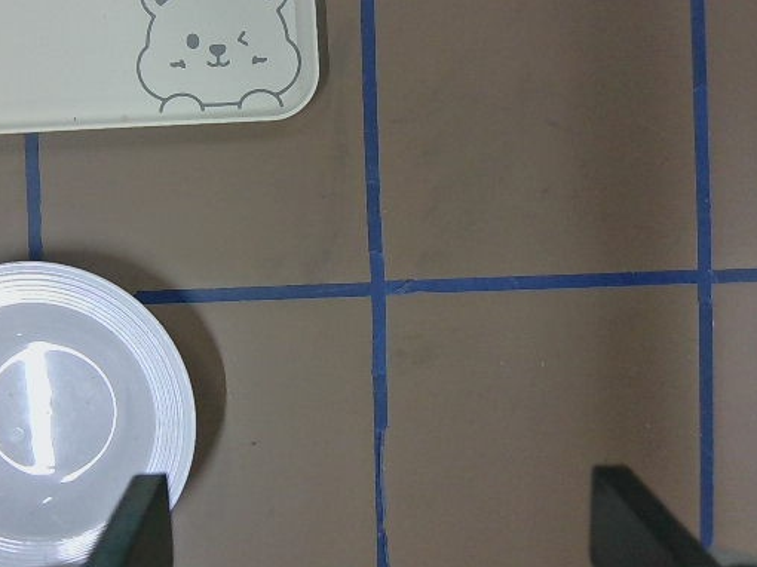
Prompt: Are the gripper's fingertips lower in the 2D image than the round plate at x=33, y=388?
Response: yes

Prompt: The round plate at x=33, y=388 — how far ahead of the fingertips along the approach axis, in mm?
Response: 323

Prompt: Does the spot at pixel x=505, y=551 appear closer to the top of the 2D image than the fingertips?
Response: no

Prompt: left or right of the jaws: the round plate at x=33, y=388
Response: left

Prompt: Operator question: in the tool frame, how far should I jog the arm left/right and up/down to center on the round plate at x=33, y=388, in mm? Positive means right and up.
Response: (-221, -87)

